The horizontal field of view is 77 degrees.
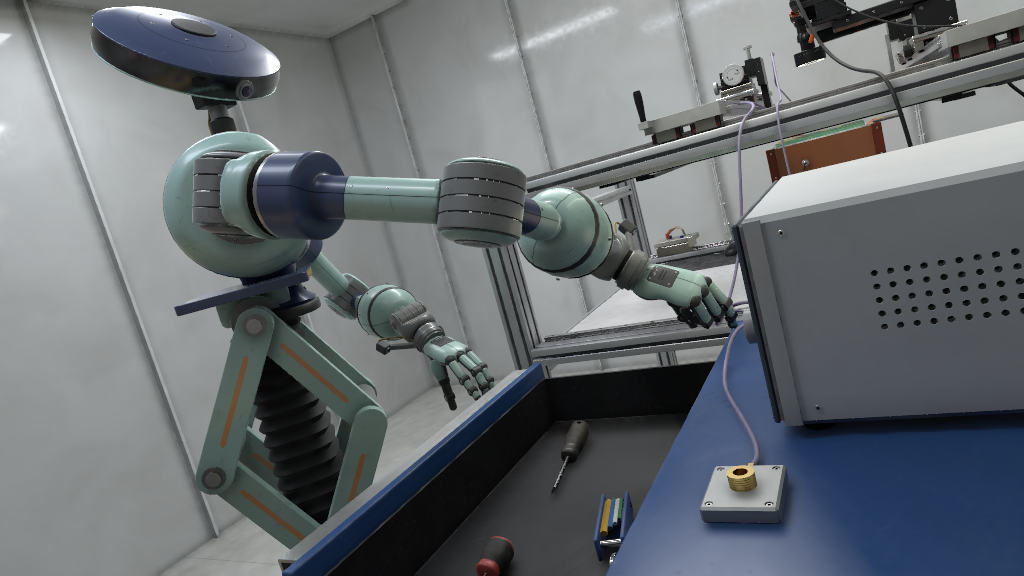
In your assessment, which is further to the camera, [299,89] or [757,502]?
[299,89]

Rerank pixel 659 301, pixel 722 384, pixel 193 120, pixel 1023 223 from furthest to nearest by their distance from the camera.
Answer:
pixel 193 120
pixel 659 301
pixel 722 384
pixel 1023 223

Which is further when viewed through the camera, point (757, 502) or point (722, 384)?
point (722, 384)

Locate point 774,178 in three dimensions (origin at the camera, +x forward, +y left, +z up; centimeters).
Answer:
(161.5, -66.3, 27.7)

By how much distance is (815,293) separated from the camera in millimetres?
567

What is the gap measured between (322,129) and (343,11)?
27.46 inches

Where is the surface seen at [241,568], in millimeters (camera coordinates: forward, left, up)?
(2552, 1081, -1120)

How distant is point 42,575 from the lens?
2.345 metres

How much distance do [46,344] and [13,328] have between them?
0.409 ft

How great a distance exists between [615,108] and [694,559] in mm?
3183

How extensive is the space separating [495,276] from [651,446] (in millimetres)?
649

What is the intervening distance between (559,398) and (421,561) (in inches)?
17.29

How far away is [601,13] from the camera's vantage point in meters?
3.317

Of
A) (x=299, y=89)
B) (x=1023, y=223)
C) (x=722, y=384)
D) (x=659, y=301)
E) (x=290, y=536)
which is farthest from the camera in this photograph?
(x=299, y=89)

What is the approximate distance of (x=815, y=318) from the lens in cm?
57.2

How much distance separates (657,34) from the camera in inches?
126.71

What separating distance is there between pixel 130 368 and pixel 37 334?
1.231 ft

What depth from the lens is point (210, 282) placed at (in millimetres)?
3123

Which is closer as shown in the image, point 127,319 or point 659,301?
point 659,301

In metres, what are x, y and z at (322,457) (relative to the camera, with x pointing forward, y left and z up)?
(1.049, 0.311, -0.278)

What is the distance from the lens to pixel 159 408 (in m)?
2.811

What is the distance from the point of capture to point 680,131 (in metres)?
1.291

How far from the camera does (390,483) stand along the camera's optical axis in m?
0.827
